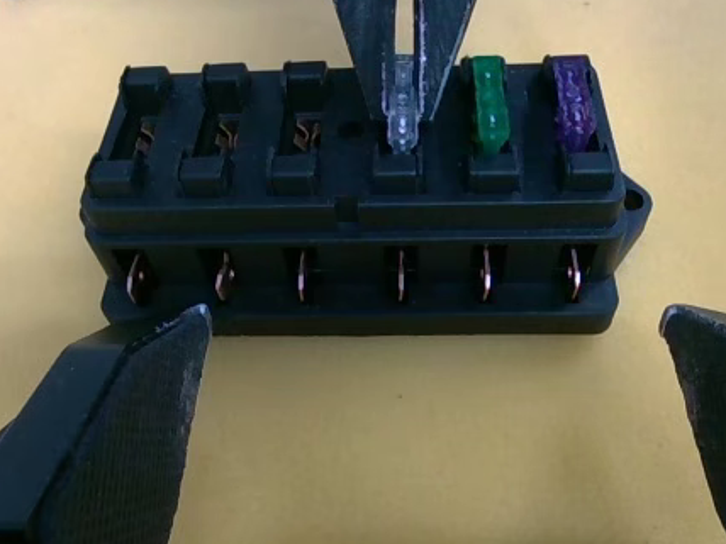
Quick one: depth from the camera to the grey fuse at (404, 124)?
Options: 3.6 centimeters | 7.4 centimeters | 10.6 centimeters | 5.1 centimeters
10.6 centimeters
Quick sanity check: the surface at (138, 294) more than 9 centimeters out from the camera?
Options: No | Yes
Yes
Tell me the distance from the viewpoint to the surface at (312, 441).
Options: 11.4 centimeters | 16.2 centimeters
11.4 centimeters
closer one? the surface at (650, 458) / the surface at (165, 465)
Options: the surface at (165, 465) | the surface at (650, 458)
the surface at (165, 465)
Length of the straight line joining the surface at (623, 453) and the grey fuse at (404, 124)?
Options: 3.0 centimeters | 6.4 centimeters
6.4 centimeters
